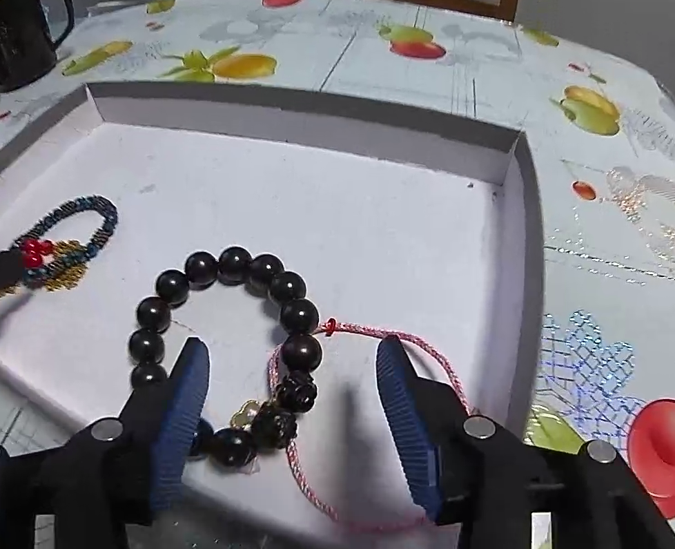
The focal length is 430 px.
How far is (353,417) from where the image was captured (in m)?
0.143

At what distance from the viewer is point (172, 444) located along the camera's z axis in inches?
3.08

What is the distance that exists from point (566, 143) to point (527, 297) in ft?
0.584

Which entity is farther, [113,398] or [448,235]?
[448,235]

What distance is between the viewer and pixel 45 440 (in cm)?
13.0

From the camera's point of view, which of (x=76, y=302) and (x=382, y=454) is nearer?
(x=382, y=454)

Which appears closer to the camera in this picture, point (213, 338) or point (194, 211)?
point (213, 338)

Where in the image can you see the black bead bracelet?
(226, 338)

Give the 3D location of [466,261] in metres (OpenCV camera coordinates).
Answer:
(0.058, -0.005, 0.185)

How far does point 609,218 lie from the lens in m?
0.210

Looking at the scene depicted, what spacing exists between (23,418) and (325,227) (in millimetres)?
162

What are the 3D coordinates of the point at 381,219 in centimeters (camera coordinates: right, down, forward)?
(2.1, -2.6, 20.1)

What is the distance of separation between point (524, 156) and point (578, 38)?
124.1cm

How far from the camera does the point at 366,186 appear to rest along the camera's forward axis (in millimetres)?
215

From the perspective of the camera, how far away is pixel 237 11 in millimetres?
421

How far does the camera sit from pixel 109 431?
7.2cm

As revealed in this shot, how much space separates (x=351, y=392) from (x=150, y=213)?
0.138m

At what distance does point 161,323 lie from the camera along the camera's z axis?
156mm
